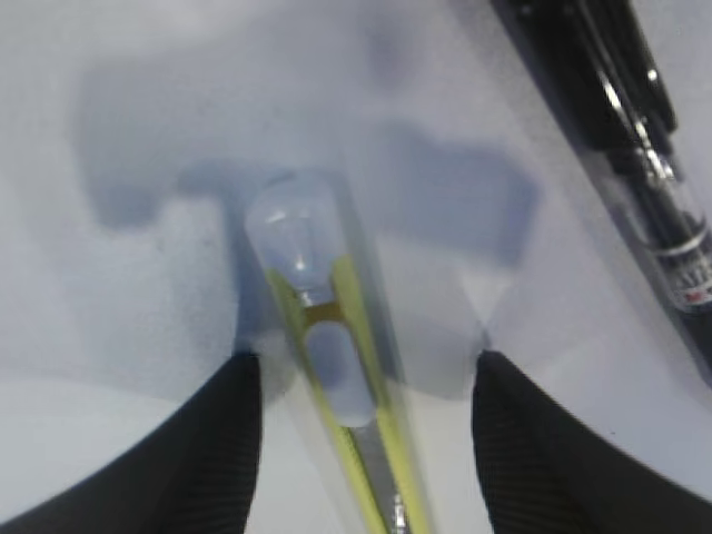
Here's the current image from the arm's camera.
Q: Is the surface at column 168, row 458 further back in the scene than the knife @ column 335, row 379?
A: No
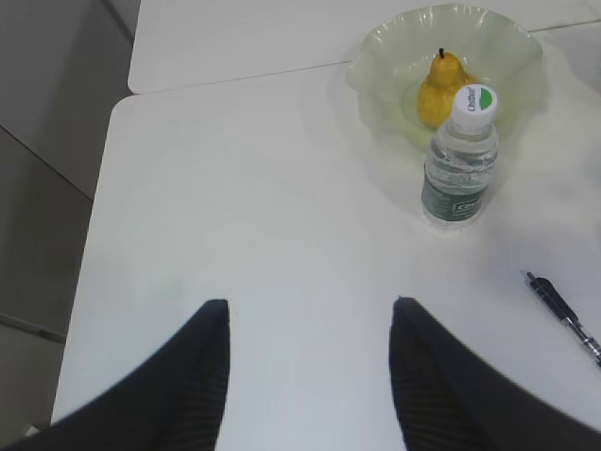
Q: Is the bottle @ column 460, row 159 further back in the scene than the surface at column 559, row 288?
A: No
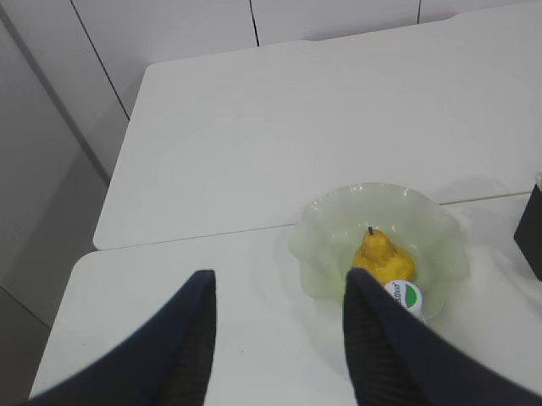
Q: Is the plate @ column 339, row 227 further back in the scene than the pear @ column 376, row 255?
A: Yes
